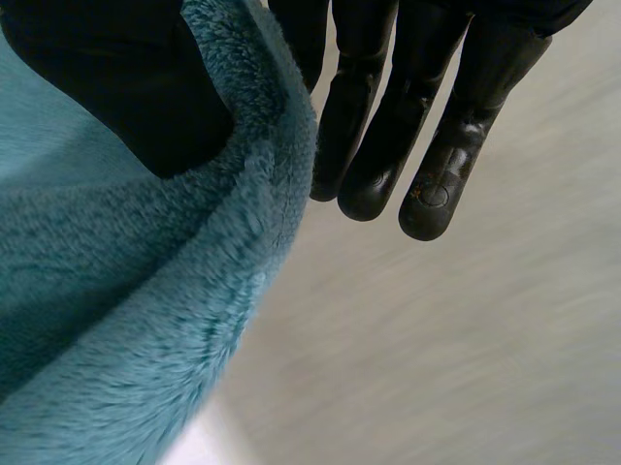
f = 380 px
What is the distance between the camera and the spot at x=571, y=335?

Looks like 51.9 cm.

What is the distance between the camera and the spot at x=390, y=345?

Looks like 55.6 cm.

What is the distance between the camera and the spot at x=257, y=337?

Looks like 58.7 cm.

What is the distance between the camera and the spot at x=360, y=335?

Looks like 56.3 cm.

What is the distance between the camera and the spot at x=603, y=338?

Looks like 51.3 cm.

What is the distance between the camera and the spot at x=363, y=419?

Looks like 56.3 cm.

